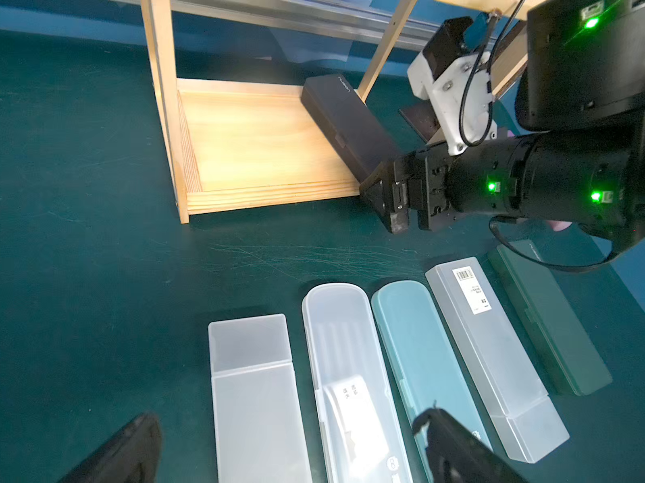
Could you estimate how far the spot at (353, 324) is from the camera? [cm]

28.0 cm

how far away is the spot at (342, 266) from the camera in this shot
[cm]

32.2 cm

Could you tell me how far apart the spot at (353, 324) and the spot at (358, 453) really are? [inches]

4.1 in

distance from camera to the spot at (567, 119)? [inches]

6.7 in

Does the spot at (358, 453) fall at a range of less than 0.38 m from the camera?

yes

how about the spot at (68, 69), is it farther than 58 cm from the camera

no

